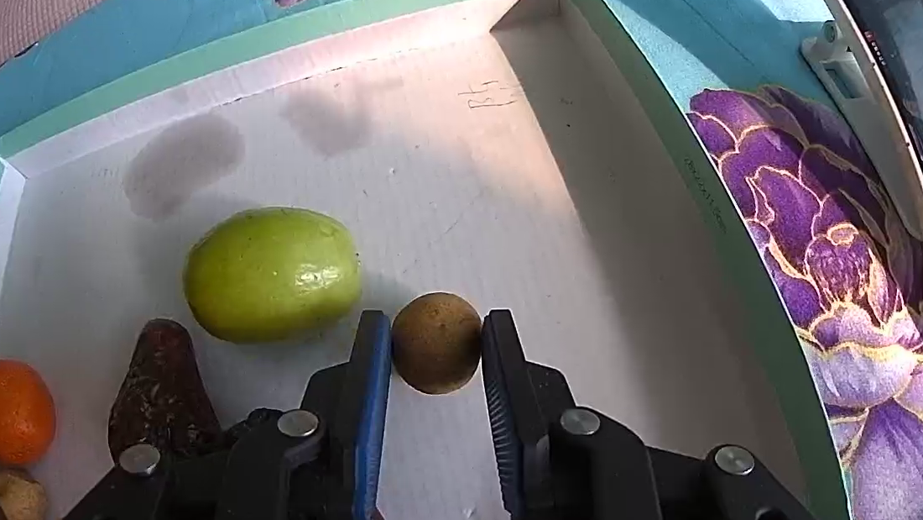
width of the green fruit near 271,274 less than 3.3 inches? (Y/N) Y
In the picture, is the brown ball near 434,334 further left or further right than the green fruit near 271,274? right
